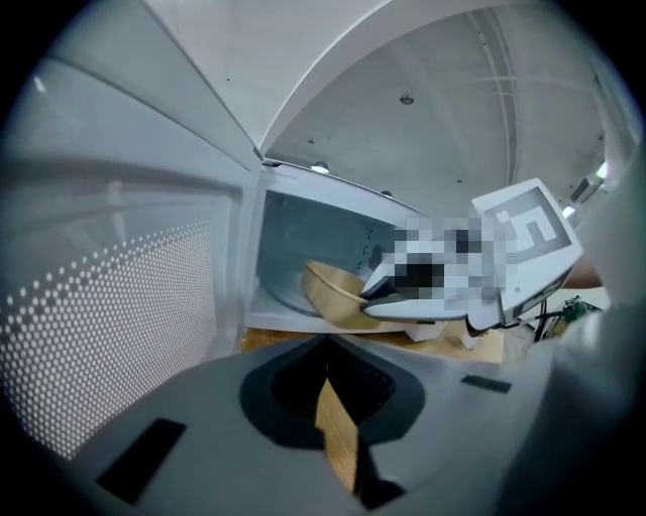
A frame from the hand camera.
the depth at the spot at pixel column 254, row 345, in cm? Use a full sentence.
Relative to the camera, the spot at pixel column 254, row 345 sits at a depth of 20.9 centimetres.
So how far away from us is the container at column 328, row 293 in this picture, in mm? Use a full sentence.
The range from the camera to the container at column 328, row 293 is 180 millimetres.
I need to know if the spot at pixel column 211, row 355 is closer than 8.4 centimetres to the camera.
No
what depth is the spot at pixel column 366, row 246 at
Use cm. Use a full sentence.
From where the picture was taken, the spot at pixel column 366, row 246 is about 46.3 centimetres away.
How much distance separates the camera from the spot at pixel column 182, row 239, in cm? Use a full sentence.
The camera is separated from the spot at pixel column 182, row 239 by 6.3 centimetres.
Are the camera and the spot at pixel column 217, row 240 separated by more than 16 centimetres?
No
